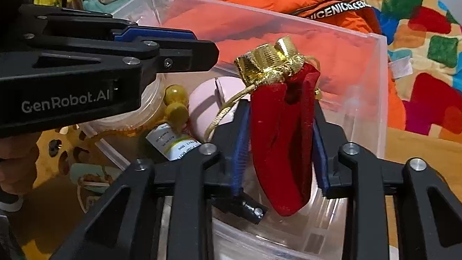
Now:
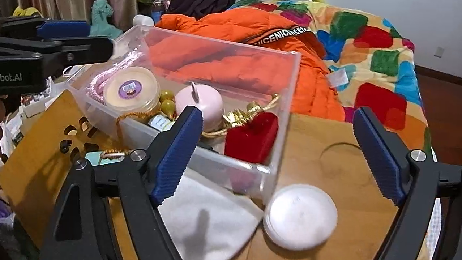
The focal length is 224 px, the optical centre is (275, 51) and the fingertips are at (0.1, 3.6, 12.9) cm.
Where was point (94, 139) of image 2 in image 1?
[85, 144]
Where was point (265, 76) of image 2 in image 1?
[321, 63]
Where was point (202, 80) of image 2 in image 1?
[234, 67]
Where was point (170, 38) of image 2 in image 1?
[198, 8]
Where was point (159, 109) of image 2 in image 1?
[163, 117]
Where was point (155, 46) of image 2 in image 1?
[179, 17]
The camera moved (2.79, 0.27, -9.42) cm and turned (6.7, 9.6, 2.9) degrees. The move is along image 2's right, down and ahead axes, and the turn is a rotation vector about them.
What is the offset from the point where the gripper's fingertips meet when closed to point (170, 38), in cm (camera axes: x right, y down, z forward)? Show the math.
Same point in image 1: (198, 8)
Lens distortion: too large to triangulate
Depth ~ 29.5 cm
Right of the camera ~ -15.1 cm
Down from the camera ~ -1.9 cm
Offset = (right, down, depth) - fingertips = (-15.1, -1.9, 29.5) - (0.1, 3.6, 12.9) = (-15.2, -5.5, 16.6) cm
Between the fingers? no
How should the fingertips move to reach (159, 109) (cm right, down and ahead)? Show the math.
Same point in image 1: (163, 117)
Lens distortion: significant, but it mostly cancels in the depth
Corrected for the turn = (163, 117) rotated by (-6.7, -9.6, -2.9) degrees = (109, 164)
Parallax in y = 164 - 109 = 55 px
Pixels from centre = 164 - 51 = 113 px
Depth = (focal length * move down - pixels from centre * move ahead) / parallax = (224 * 0.27 - 113 * (-9.42)) / 55 = (60.48 - (-1064.46)) / 55 = 1124.94 / 55 = 20.5 cm
Right of the camera ~ -12.1 cm
Down from the camera ~ 5.9 cm
Offset = (right, down, depth) - fingertips = (-12.1, 5.9, 20.5) - (0.1, 3.6, 12.9) = (-12.2, 2.3, 7.6) cm
Between the fingers? no
